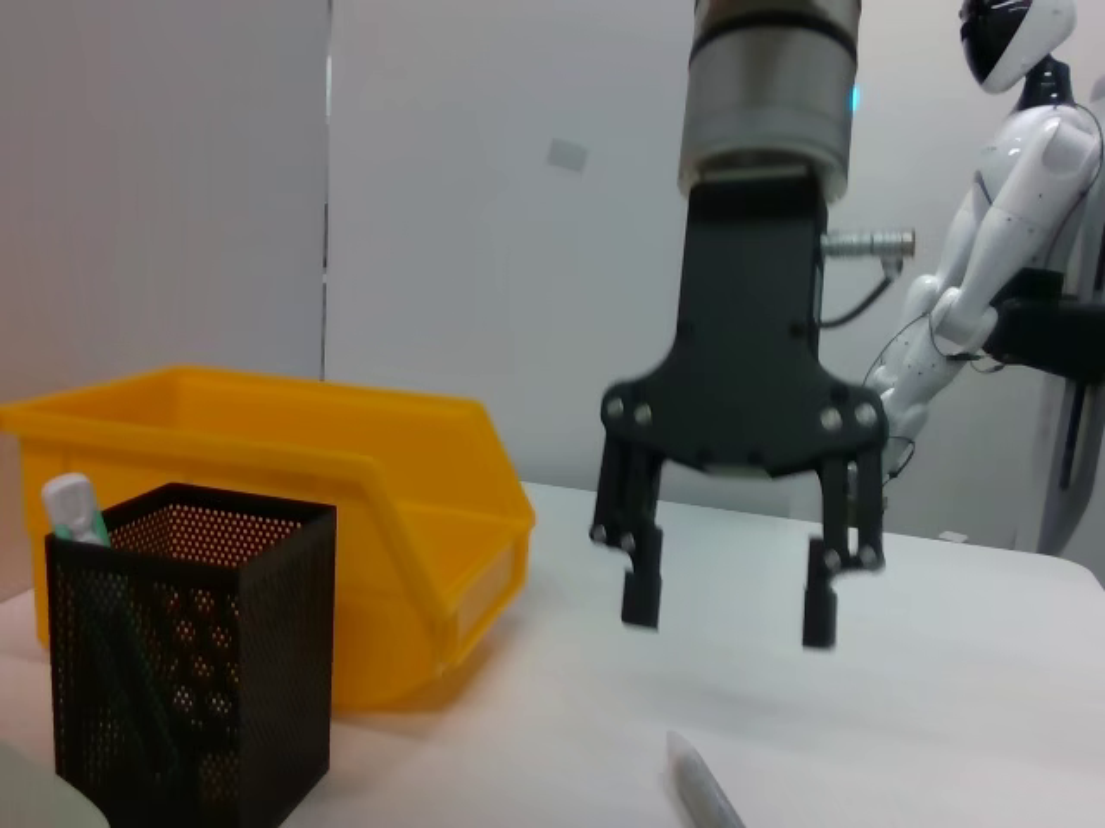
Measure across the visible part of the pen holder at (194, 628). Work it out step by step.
Actual size ≈ 9.8 cm
Opposite edges: (52, 656), (332, 656)
Size in pixels = 332 − 52 = 280 px
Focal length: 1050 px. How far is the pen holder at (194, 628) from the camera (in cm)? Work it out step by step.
Depth = focal length × actual size / size in pixels = 1050 × 9.8 / 280 = 36.8 cm
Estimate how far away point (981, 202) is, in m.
2.029
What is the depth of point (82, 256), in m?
0.595
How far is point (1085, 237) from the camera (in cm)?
191.8
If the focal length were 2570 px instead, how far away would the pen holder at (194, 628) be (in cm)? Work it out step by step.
Depth = focal length × actual size / size in pixels = 2570 × 9.8 / 280 = 90.0 cm
